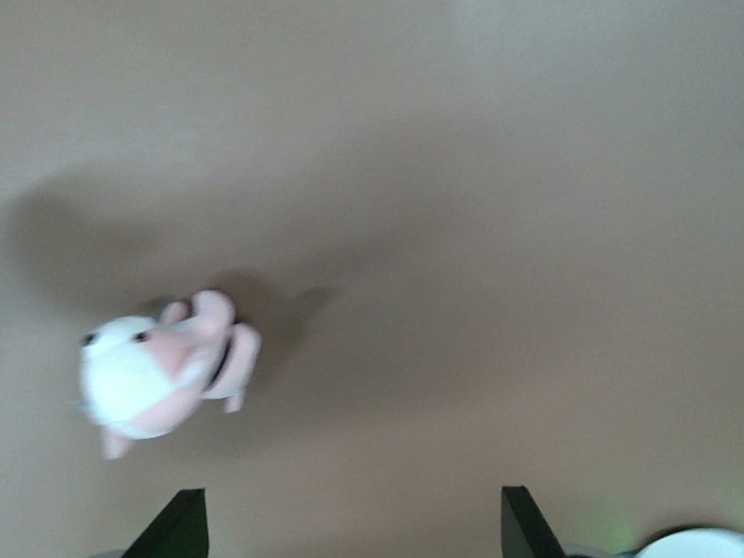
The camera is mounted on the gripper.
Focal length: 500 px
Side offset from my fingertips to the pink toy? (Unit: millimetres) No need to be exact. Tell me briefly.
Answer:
It's 196 mm to the left.
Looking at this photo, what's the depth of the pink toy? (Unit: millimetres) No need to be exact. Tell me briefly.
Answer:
About 439 mm from the camera.
